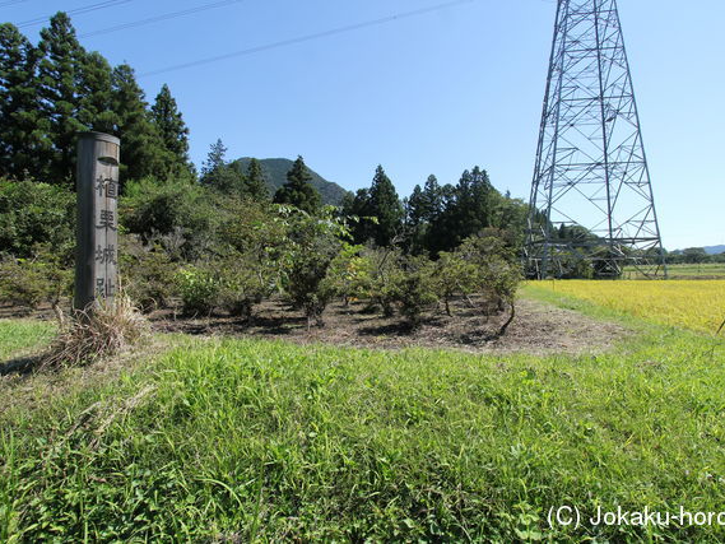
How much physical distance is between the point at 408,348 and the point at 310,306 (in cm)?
252

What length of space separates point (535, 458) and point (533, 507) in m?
0.26

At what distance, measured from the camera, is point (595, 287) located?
15636 millimetres

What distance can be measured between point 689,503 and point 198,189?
949 inches

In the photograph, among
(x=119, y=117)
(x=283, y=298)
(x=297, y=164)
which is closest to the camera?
(x=283, y=298)

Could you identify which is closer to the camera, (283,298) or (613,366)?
(613,366)

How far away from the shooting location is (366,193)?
38.8 metres

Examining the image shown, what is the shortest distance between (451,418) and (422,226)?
122ft

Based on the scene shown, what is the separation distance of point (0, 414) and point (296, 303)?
14.9 ft

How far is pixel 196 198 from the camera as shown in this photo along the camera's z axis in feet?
62.8

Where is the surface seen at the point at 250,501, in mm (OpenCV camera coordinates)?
(-545, 1127, 1774)

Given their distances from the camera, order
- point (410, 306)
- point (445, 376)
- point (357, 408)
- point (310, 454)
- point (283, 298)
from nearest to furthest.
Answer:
point (310, 454)
point (357, 408)
point (445, 376)
point (410, 306)
point (283, 298)

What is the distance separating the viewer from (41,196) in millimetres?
14038

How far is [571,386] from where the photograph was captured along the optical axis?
2624 millimetres

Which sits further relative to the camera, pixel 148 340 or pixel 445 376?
pixel 148 340

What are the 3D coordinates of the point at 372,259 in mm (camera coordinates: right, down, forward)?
(320, -364, 10137)

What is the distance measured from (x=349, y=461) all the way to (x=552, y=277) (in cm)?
2261

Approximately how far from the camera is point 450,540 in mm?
1583

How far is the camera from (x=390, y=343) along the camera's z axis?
18.1 ft

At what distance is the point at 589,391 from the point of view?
2567 millimetres

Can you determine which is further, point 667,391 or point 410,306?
point 410,306

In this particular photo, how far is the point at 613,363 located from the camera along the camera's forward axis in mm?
3539

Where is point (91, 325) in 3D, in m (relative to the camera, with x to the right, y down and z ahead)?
(-2.36, 0.47, 3.23)
